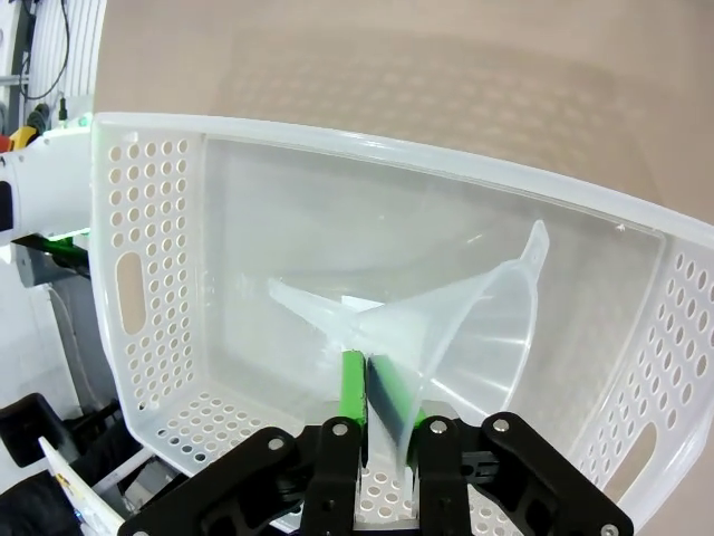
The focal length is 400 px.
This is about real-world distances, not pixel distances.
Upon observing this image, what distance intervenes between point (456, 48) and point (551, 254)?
10.3cm

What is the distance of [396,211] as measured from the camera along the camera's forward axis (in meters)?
0.195

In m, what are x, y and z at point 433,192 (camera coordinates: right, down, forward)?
(0.035, -0.039, 0.185)

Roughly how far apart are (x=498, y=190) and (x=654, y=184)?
75 millimetres

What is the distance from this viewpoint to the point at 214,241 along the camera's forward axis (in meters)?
0.247

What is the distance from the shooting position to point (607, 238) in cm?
15.8

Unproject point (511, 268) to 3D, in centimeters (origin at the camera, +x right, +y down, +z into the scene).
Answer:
(6.9, -0.4, 17.5)

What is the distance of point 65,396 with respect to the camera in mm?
2067

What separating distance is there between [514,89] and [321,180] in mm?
106

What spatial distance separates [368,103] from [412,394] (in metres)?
0.137

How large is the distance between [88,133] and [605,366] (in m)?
0.593

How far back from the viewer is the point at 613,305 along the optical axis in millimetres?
165

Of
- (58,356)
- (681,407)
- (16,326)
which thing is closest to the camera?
(681,407)

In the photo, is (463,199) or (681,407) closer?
(681,407)

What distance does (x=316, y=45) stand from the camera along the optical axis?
18.4cm

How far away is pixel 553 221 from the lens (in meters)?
0.167

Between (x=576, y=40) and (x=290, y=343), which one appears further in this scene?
(x=290, y=343)

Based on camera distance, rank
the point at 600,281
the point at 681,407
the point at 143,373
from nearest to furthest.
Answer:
the point at 681,407 → the point at 600,281 → the point at 143,373

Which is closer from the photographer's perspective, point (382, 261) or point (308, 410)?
point (382, 261)

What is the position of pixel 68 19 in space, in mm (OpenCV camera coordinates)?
(-472, -416, 430)

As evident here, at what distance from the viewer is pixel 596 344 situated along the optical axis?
17.3 cm

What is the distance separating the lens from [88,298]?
6.278 ft

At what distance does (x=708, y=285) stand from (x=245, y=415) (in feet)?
0.944
